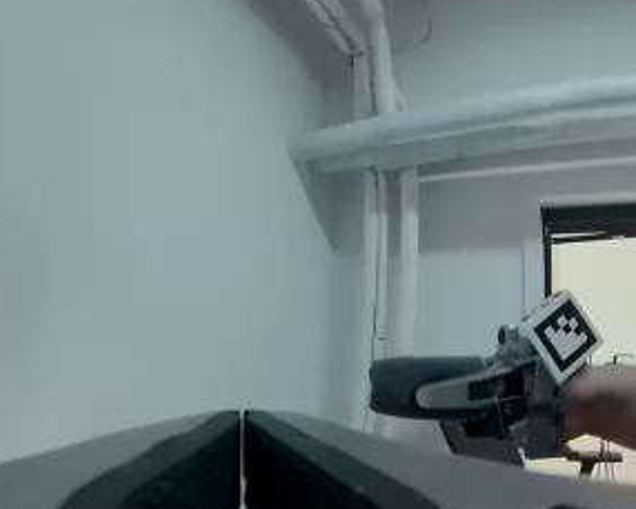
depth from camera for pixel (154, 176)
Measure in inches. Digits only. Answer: 37.5
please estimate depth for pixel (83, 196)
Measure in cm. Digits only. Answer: 74.6
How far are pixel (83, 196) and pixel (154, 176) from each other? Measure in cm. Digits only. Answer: 25.4
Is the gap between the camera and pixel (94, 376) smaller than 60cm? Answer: No.
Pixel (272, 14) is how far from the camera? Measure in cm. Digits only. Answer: 156.9
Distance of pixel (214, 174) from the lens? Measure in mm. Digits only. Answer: 1185
